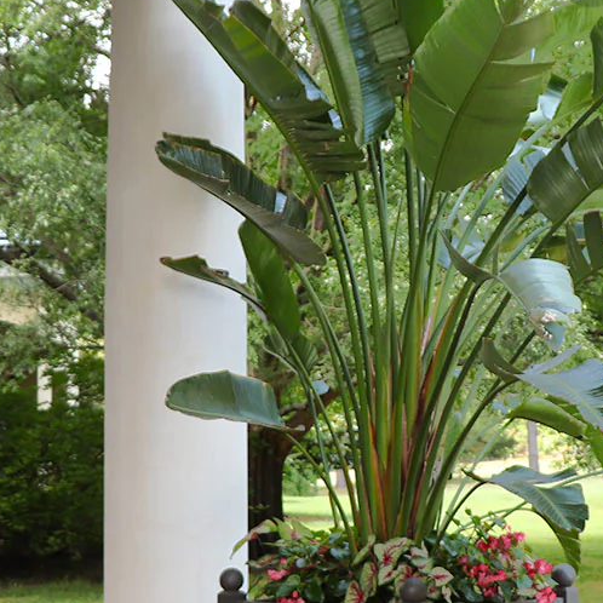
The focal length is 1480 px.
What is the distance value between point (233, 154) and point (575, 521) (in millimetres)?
2241

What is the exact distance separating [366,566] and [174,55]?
2.62m

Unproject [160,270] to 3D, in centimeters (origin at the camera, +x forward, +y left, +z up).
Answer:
(694, 65, 14)

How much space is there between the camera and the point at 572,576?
20.5 feet

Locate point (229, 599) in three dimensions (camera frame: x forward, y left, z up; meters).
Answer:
(6.24, 0.30, -1.24)

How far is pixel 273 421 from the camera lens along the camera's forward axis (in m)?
6.27

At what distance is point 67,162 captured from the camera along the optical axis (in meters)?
14.3

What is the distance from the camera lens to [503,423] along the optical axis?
638 cm

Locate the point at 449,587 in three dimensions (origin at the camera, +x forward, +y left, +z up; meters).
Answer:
(5.84, -0.58, -1.12)

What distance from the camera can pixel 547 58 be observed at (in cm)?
600

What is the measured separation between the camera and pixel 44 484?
17.5 m

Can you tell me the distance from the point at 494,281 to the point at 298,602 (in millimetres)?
1526

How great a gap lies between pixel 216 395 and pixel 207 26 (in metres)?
1.54

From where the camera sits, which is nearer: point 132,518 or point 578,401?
point 578,401

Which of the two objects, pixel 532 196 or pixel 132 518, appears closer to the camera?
pixel 532 196

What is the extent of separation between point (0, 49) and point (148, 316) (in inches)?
404

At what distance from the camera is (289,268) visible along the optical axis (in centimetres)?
735

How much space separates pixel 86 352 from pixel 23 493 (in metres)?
1.72

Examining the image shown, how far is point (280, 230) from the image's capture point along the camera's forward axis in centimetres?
626

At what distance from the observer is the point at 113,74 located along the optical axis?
726 cm
